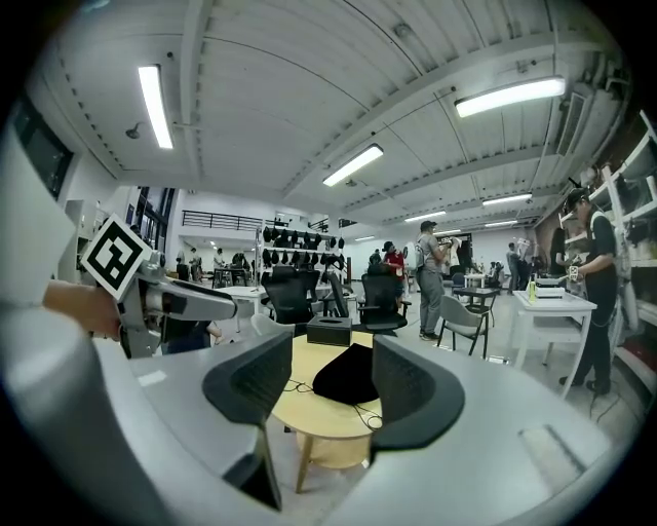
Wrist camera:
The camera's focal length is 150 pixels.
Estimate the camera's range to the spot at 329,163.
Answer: 92.8 in or so.
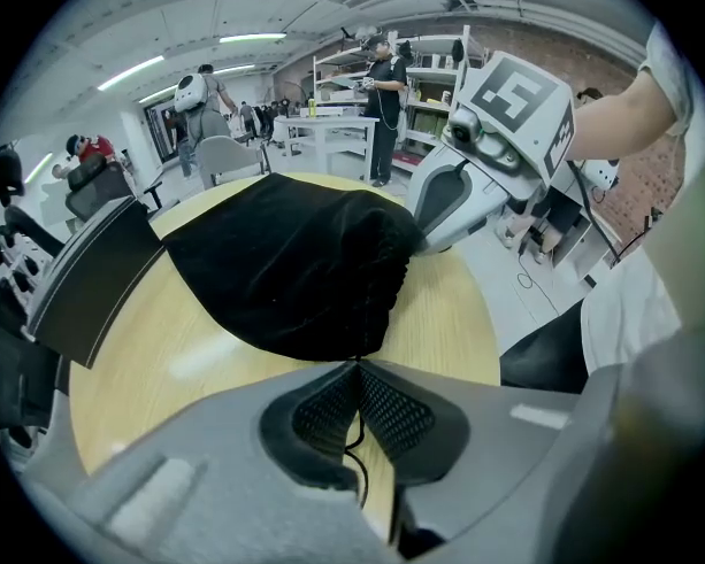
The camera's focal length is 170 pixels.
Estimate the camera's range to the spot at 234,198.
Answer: 9.8 in or so.
